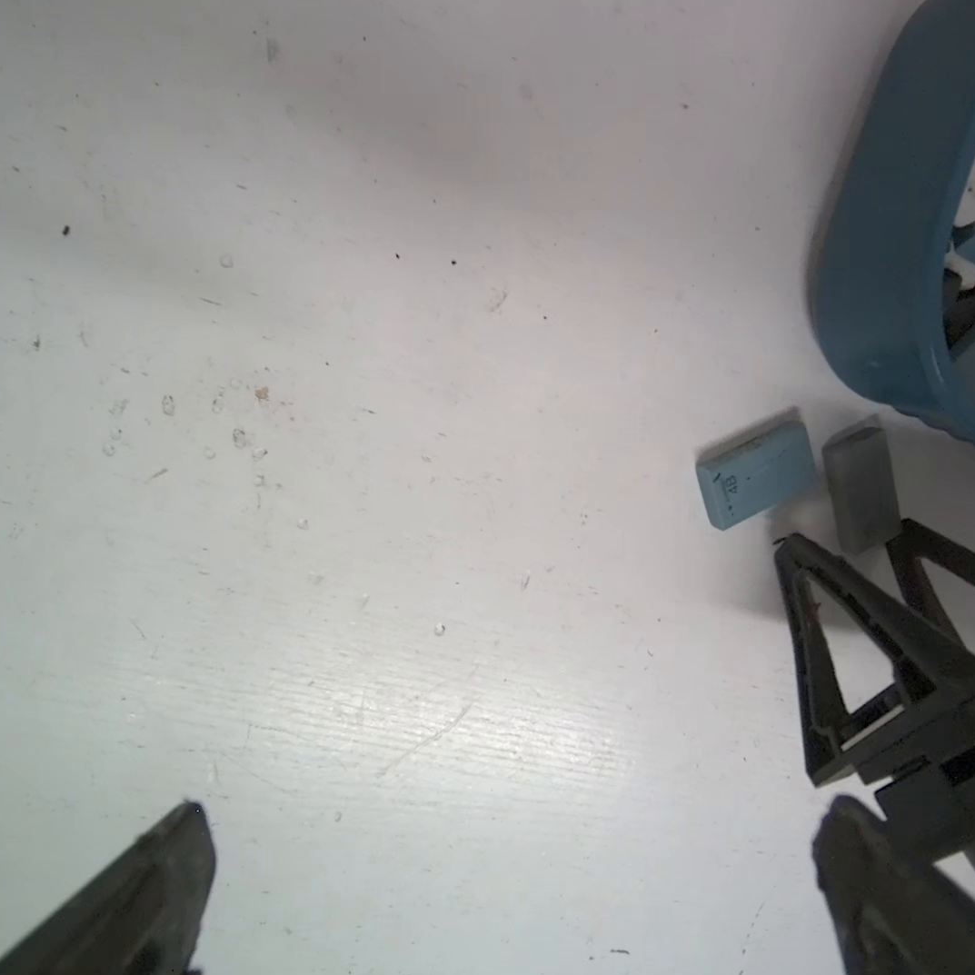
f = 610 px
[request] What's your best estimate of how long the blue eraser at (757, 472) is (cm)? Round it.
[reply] 5 centimeters
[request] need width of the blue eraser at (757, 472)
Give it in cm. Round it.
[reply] 3 centimeters
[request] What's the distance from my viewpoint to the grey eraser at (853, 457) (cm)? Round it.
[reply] 25 centimeters
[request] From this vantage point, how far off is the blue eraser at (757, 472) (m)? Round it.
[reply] 0.23 meters
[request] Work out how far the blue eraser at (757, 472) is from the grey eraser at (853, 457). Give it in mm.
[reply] 50 millimeters
